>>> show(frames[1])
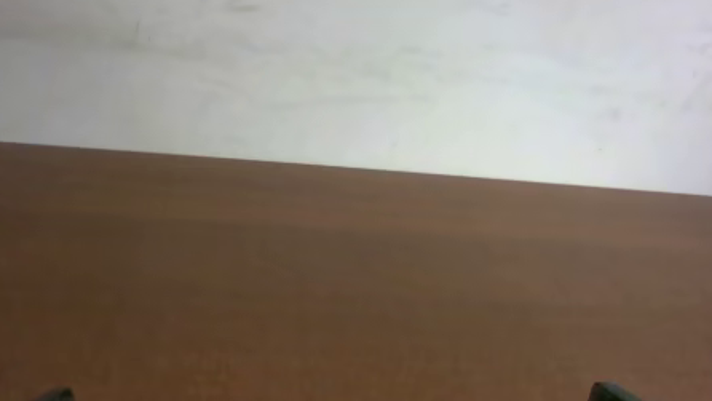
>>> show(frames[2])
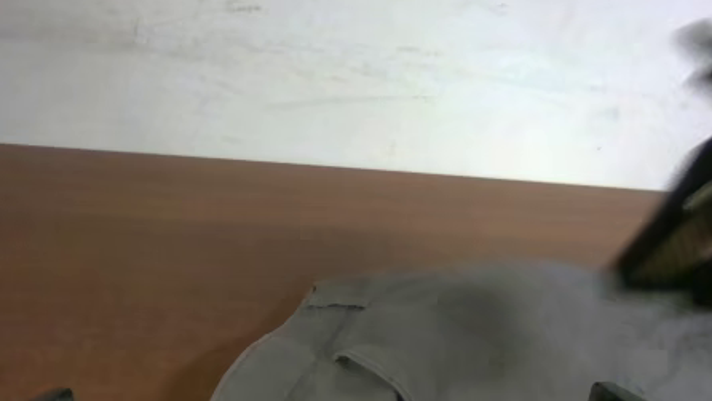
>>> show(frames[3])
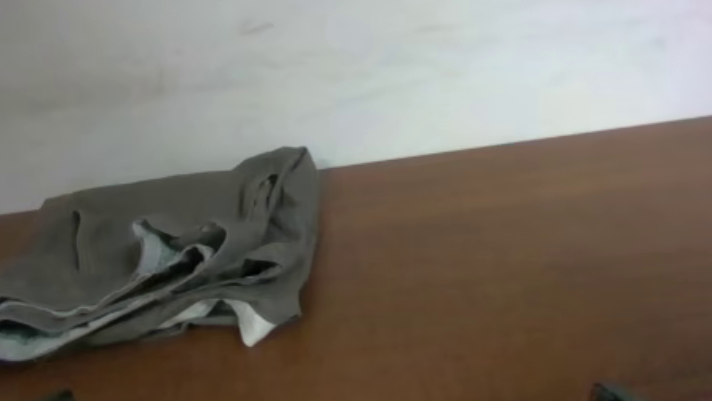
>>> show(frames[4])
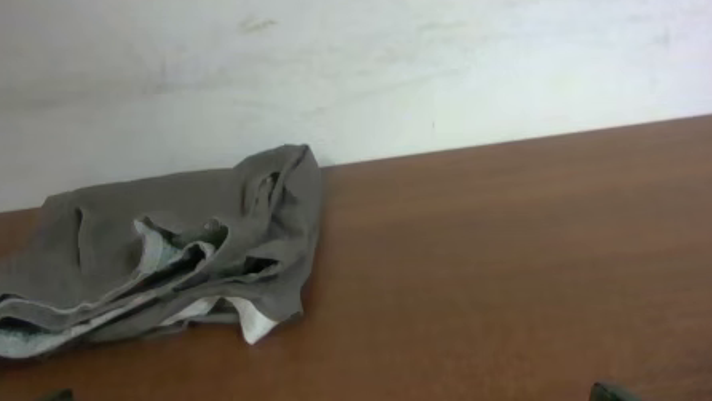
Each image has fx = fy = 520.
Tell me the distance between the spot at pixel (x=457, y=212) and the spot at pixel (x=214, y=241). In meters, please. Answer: 0.234
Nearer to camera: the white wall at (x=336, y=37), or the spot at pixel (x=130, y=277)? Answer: spot at pixel (x=130, y=277)
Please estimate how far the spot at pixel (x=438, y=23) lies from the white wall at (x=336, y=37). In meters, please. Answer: 0.111
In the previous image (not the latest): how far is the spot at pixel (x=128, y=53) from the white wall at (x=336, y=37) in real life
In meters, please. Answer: 0.222
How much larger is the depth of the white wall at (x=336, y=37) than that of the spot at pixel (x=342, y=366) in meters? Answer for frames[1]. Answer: 0.225
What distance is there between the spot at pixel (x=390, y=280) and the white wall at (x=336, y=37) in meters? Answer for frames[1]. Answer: 0.279
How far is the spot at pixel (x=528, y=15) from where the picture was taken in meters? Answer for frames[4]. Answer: 0.578
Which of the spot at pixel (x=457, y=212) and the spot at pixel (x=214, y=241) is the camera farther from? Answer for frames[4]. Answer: spot at pixel (x=457, y=212)
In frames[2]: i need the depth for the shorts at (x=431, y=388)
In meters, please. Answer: 0.329
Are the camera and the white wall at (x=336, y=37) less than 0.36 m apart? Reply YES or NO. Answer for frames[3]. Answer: NO
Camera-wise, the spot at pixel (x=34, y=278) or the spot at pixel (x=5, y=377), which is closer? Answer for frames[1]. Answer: spot at pixel (x=5, y=377)
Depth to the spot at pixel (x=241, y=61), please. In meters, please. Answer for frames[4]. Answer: 0.567
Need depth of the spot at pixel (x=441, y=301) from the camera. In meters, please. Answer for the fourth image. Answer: 0.390
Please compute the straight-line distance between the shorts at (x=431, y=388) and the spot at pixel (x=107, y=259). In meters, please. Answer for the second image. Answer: 0.273
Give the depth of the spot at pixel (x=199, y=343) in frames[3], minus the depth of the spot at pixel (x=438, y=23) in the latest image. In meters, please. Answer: -0.199
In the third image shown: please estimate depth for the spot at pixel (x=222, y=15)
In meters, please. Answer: 0.544
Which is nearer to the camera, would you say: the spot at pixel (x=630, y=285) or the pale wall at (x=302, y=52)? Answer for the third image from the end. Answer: spot at pixel (x=630, y=285)
